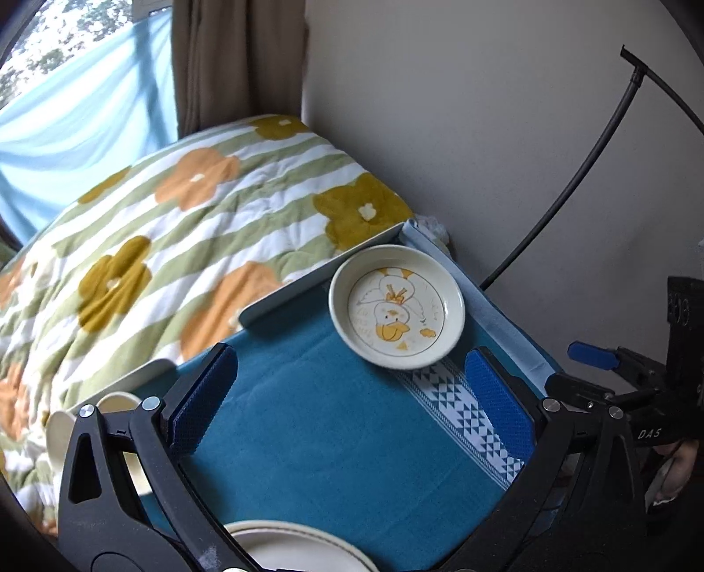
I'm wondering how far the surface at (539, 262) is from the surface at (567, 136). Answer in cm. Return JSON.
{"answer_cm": 33.7}
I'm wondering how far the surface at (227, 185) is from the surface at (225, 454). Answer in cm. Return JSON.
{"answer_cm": 68.0}
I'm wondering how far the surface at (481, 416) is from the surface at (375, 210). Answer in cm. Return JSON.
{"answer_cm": 54.4}
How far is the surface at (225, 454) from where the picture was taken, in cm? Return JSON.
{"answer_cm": 21.4}
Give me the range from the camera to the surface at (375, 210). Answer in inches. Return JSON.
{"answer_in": 27.1}
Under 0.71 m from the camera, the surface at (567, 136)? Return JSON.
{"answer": true}
